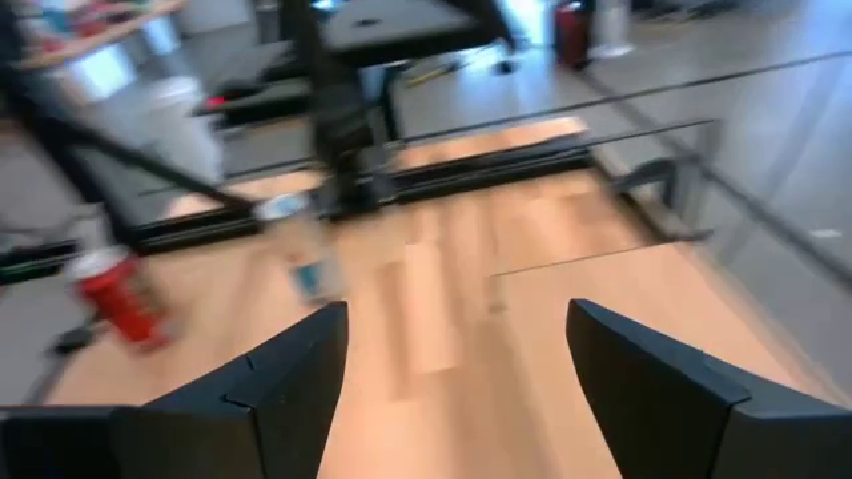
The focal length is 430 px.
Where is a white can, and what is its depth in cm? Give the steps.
Location: (294, 226)
Opposite edges: (283, 259), (326, 235)
Apparent span = √((326 − 283)² + (259 − 235)²) = 49 px
Actual span ≈ 5.4 cm
Distance from the camera = focal length × actual span / apparent span = 430 × 5.4 / 49 = 47.4 cm
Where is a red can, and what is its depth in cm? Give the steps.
Location: (108, 277)
Opposite edges: (92, 250), (155, 346)
Apparent span = √((155 − 92)² + (346 − 250)²) = 115 px
Actual span ≈ 12.8 cm
Distance from the camera = focal length × actual span / apparent span = 430 × 12.8 / 115 = 47.9 cm
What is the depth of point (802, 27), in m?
3.15
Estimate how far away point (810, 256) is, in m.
1.52
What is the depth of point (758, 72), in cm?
273.7
